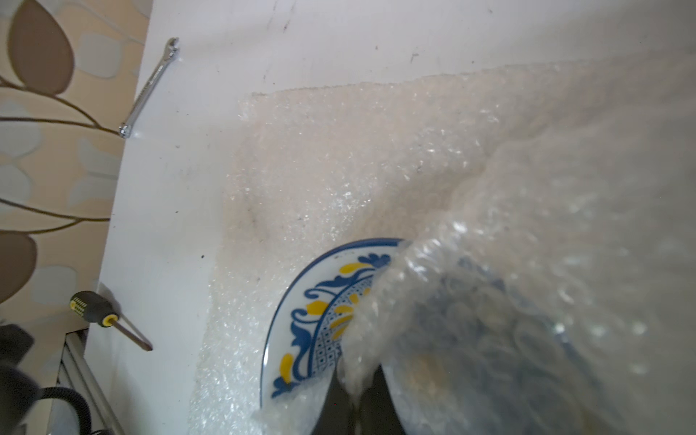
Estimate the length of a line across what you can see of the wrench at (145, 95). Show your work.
True size ~ 16.5 cm
Endpoints: (122, 137), (177, 38)
Size in pixels = sqrt((177 - 122)**2 + (137 - 38)**2) = 113 px
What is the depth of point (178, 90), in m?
0.296
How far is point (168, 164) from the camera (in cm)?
28.5
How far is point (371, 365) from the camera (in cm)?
7.8
